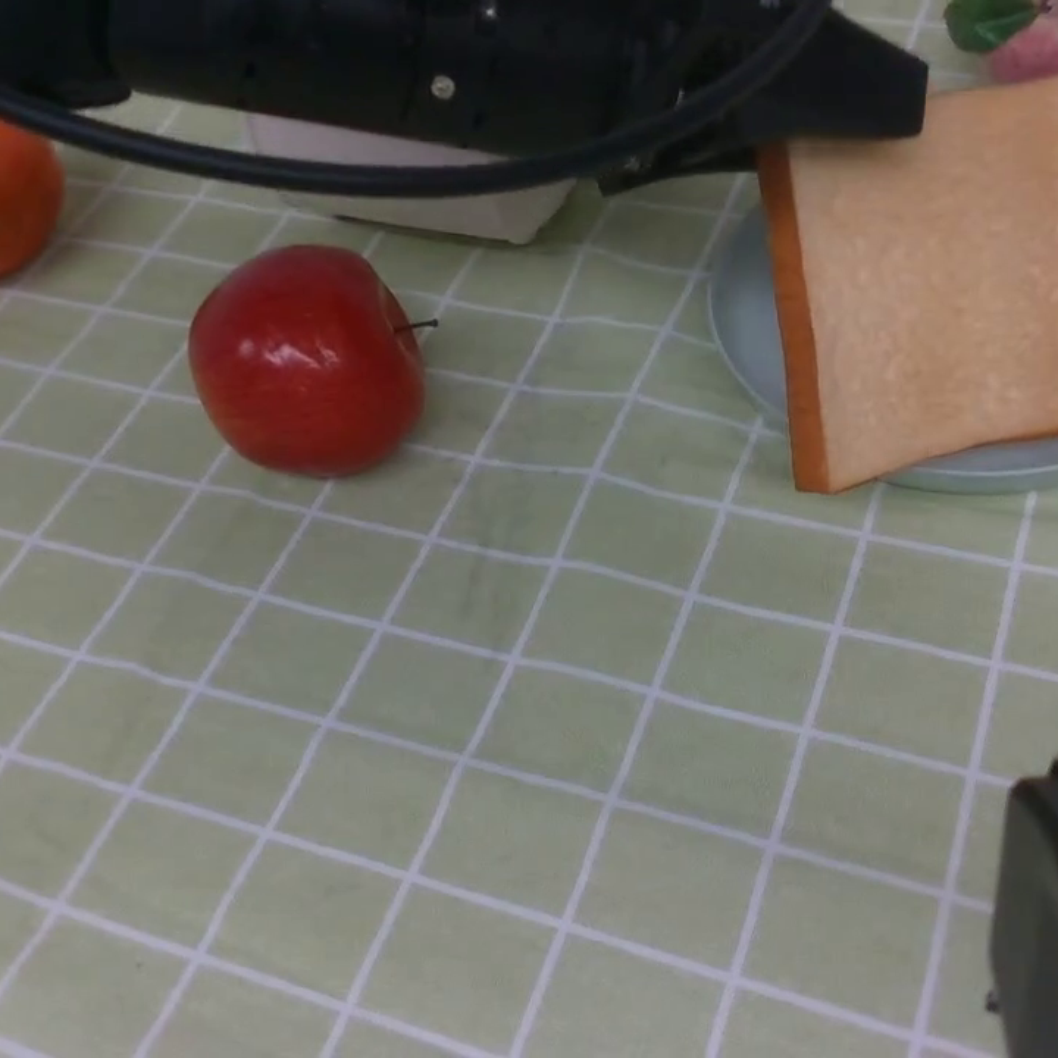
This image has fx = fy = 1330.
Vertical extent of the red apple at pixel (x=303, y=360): 3 inches
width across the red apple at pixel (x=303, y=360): 3 inches
